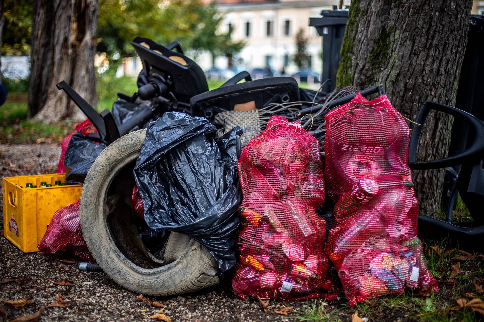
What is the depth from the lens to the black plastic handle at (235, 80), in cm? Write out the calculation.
Opposite edges: (219, 87), (252, 79)
Physical span across the view ≈ 30.5 cm
Span in pixels = √((252 − 219)² + (87 − 79)²) = 34 px
Focal length ≈ 390 px
Distance from the camera = focal length × physical span ÷ span in pixels = 390 × 30.5 ÷ 34 = 349.9 cm
